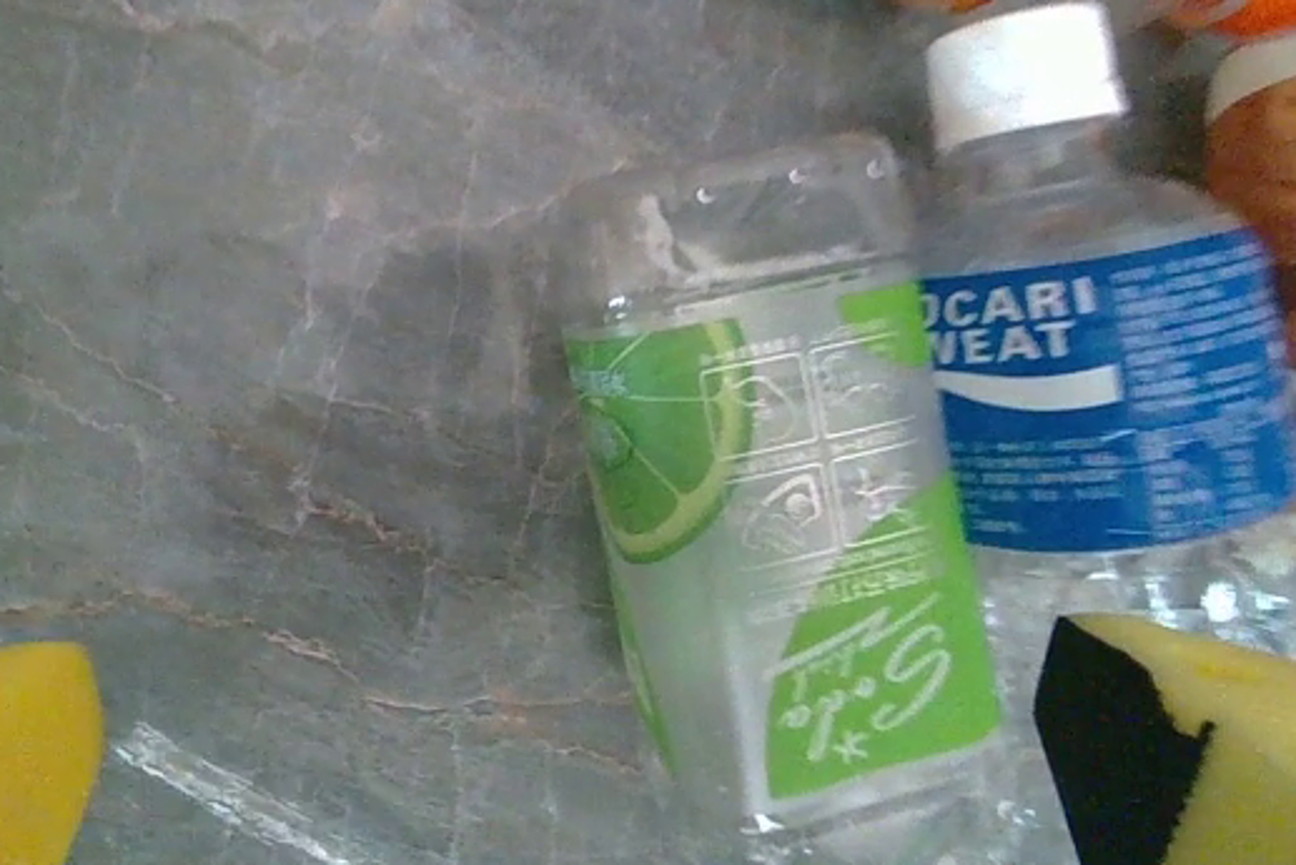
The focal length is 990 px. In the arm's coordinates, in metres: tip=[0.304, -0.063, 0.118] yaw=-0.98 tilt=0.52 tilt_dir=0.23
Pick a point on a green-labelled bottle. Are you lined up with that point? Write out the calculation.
Green-labelled bottle: pixel (793, 527)
Going straight down, the gripper lands at: (465, 494)
Offset right in the picture ≈ 0.042 m
Offset up in the picture ≈ 0.003 m
Picture right, in the arm's axes = (cos(yaw), sin(yaw)) = (cos(-0.98), sin(-0.98)) = (0.557, -0.830)
Picture up, in the arm's axes = (-sin(yaw), cos(yaw)) = (0.830, 0.557)
Move = offset right · picture right + offset up · picture up = 0.042 · (0.557, -0.830) + 0.003 · (0.830, 0.557) = (0.026, -0.033) m
New position = tip + move = (0.304, -0.063) + (0.026, -0.033) = (0.330, -0.096) m
Distance to move = √(0.026² + (-0.033)²) = 0.042 m
Lined up (within 0.02 m)? 0.042 ≥ 0.02, so no
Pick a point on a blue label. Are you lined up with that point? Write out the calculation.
Blue label: pixel (1119, 389)
Going straight down, the gripper lands at: (465, 494)
Offset right in the picture ≈ 0.095 m
Offset up in the picture ≈ 0.022 m
Picture right, in the arm's axes = (cos(yaw), sin(yaw)) = (cos(-0.98), sin(-0.98)) = (0.557, -0.830)
Picture up, in the arm's axes = (-sin(yaw), cos(yaw)) = (0.830, 0.557)
Move = offset right · picture right + offset up · picture up = 0.095 · (0.557, -0.830) + 0.022 · (0.830, 0.557) = (0.071, -0.067) m
New position = tip + move = (0.304, -0.063) + (0.071, -0.067) = (0.375, -0.130) m
Distance to move = √(0.071² + (-0.067)²) = 0.098 m
Lined up (within 0.02 m)? 0.098 ≥ 0.02, so no
